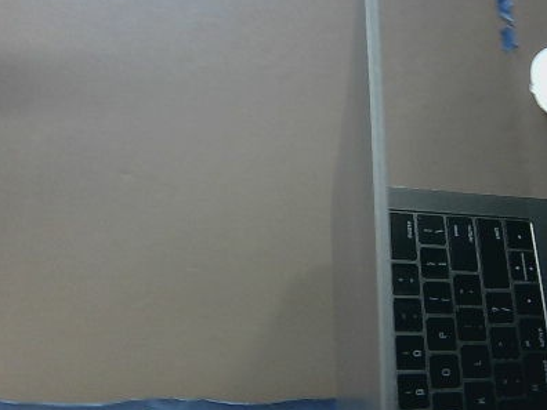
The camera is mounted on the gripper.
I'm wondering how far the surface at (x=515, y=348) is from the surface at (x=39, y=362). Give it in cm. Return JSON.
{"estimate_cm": 27.8}
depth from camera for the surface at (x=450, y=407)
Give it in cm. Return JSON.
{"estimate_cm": 35.6}
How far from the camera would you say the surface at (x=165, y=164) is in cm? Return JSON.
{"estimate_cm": 42.7}
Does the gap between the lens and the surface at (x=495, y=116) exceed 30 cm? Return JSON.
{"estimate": true}
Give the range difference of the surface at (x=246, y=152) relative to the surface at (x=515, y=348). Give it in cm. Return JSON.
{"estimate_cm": 6.3}
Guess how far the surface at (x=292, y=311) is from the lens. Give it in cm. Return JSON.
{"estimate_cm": 39.4}
